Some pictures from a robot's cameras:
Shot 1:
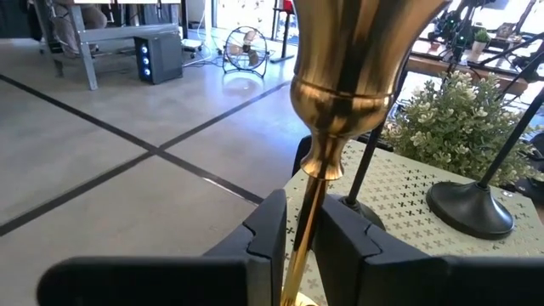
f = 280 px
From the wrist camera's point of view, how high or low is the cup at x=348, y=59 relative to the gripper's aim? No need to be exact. up 0.05 m
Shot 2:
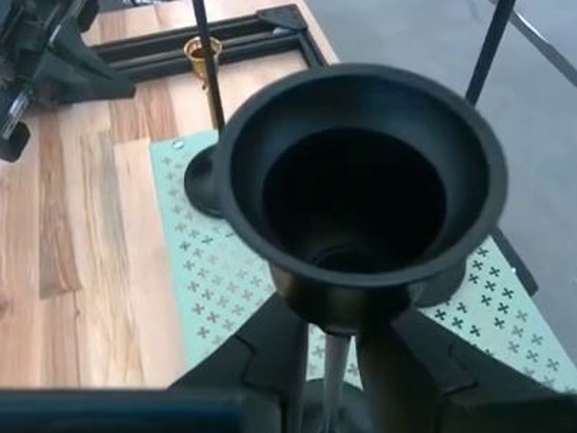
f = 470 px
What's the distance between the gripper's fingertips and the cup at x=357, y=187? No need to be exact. about 0.03 m
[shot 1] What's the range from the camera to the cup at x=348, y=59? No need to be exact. about 0.06 m
